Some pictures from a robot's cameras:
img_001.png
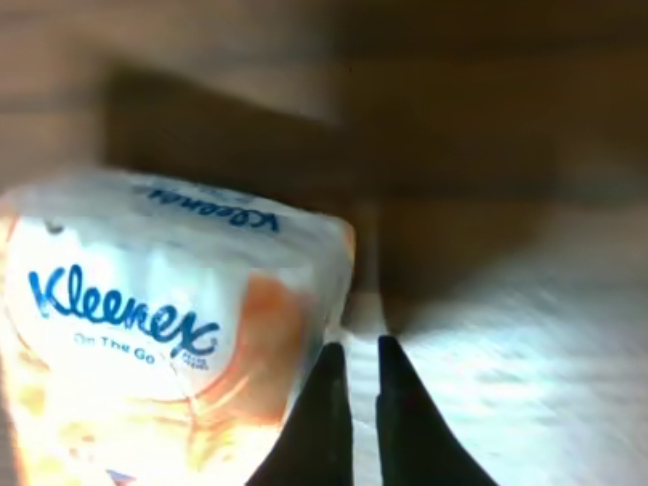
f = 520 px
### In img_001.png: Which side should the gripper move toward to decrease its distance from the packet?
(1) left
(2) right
1

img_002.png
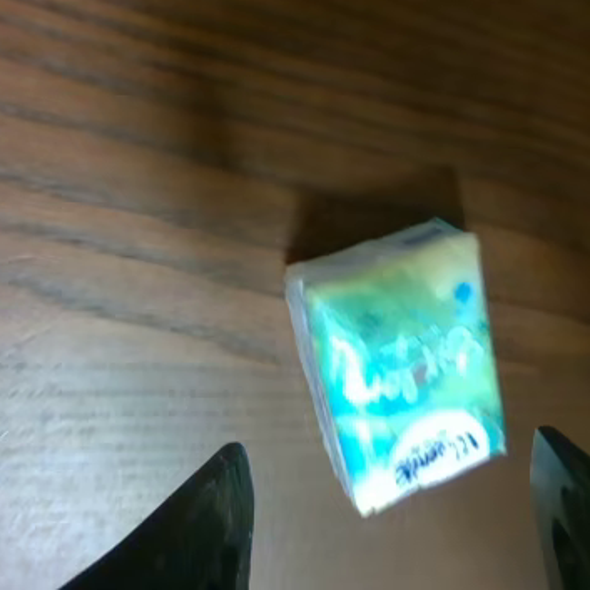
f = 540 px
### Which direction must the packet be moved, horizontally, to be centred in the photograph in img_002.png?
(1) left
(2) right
1

